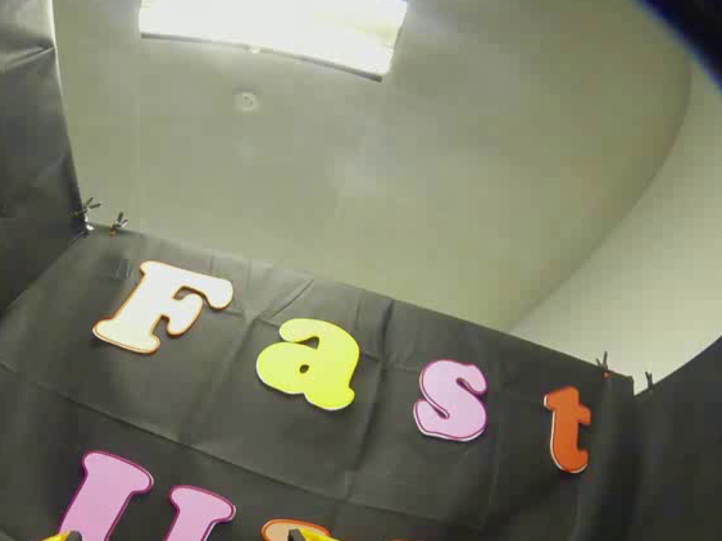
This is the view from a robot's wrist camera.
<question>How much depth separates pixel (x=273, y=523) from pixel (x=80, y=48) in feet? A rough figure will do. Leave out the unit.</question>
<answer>3</answer>
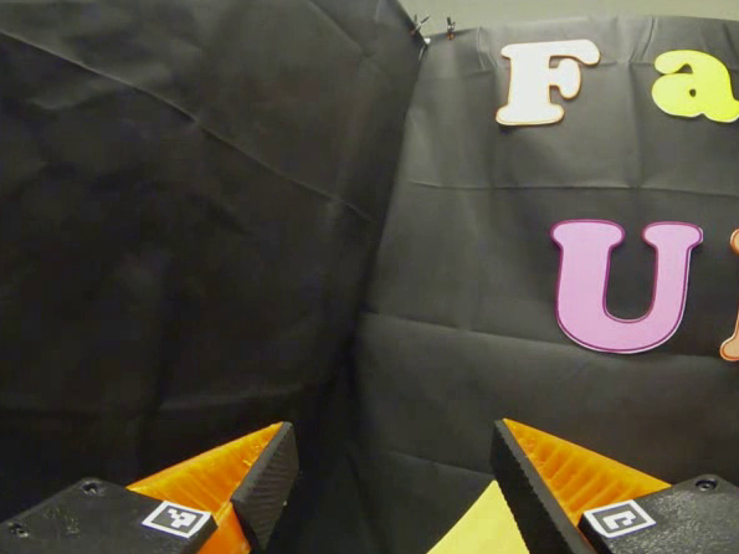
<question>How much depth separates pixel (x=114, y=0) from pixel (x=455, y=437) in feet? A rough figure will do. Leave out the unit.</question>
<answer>2</answer>
